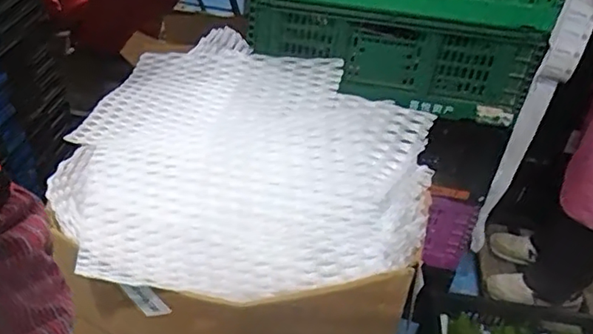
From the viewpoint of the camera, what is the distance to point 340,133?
102.5 cm

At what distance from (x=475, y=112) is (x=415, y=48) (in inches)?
7.77

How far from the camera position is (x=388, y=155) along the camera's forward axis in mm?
1061

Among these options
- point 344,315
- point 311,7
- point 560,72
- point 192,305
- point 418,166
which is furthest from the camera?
point 560,72

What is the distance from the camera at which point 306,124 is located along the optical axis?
1.050 meters

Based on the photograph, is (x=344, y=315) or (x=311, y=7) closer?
(x=344, y=315)

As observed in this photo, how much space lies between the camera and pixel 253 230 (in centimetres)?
93.8

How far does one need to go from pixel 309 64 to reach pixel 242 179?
15.11 inches

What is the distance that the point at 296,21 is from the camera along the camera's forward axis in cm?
125.5

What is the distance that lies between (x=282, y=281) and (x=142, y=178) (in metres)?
0.305

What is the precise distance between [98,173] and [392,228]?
526 mm

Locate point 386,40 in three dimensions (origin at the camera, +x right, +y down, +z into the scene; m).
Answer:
(0.194, -0.275, 1.266)

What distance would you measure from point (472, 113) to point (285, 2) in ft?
1.570

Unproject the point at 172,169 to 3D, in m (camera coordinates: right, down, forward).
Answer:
(-0.216, 0.005, 0.982)

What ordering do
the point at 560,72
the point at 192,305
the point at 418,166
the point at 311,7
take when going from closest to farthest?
the point at 192,305 < the point at 418,166 < the point at 311,7 < the point at 560,72

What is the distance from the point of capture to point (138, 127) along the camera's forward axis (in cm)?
111.4

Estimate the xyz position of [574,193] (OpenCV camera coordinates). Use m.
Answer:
(0.636, 0.062, 1.375)

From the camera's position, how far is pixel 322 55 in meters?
1.292

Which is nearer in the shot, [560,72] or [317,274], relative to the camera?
[317,274]

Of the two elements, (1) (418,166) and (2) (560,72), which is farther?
(2) (560,72)

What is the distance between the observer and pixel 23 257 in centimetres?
34.2

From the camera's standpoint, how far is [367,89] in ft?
4.294

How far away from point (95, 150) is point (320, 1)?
1.850 ft
